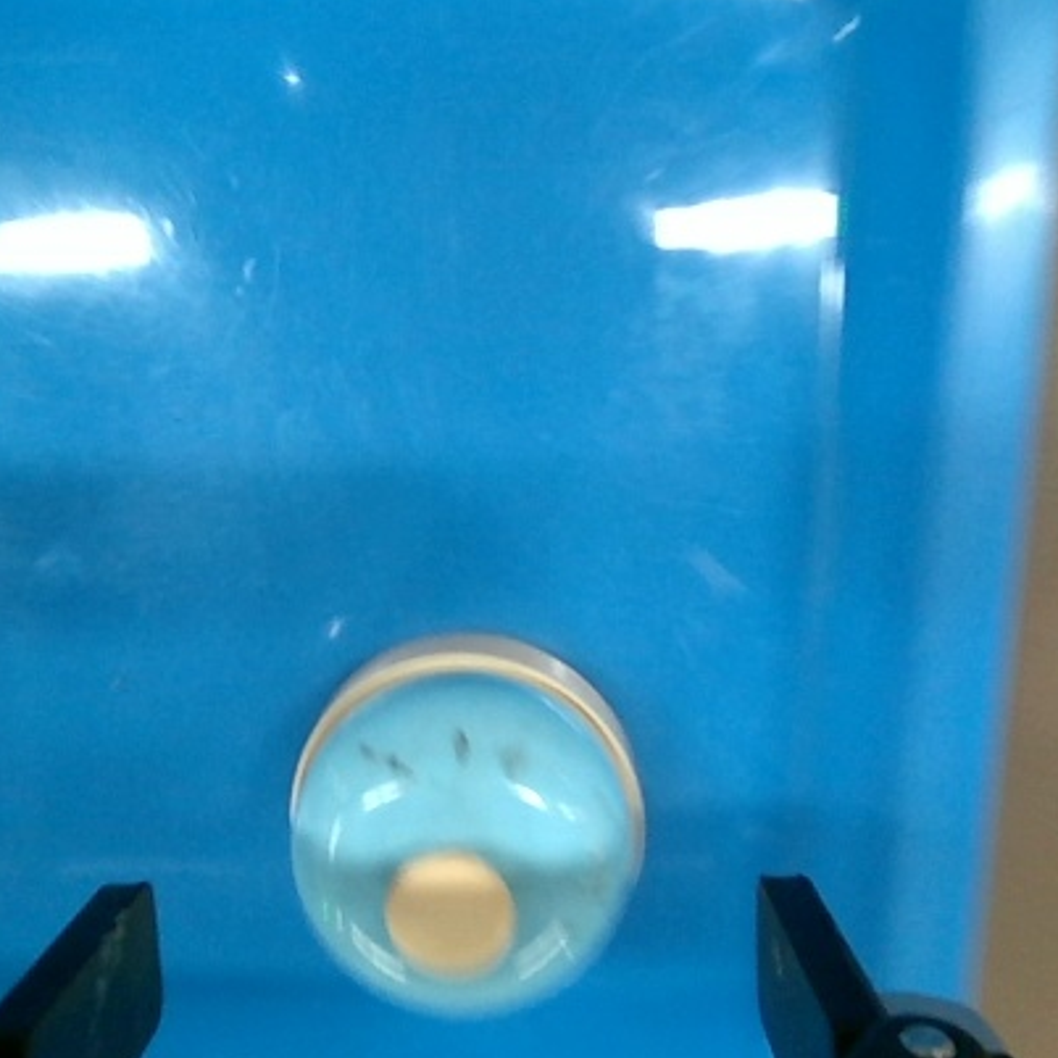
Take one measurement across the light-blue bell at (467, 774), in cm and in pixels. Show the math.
Real size ≈ 6.5 cm
Edges: (467, 635), (467, 1017)
Size in the image = 1017 - 635 = 382 px
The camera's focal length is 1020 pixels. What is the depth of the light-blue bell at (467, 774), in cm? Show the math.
Distance from the camera = focal length × real size / size in the image = 1020 × 6.5 / 382 = 17.4 cm
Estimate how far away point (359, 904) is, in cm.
16.7
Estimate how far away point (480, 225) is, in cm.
18.2
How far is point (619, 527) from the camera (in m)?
0.190
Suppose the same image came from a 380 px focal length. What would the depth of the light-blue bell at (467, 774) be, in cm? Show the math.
Distance from the camera = focal length × real size / size in the image = 380 × 6.5 / 382 = 6.5 cm
